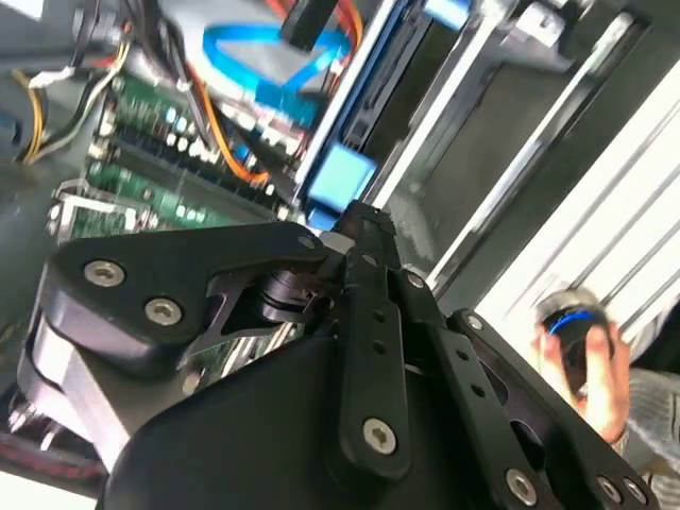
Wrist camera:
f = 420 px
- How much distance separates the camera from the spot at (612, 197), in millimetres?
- about 362 millimetres
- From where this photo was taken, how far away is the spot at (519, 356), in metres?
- about 0.110 metres
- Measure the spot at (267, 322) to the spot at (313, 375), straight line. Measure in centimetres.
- about 3.4 centimetres
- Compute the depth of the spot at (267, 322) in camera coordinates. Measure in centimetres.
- about 10.8 centimetres
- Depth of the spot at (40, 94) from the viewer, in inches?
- about 11.3 inches
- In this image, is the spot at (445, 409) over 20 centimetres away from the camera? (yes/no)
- no
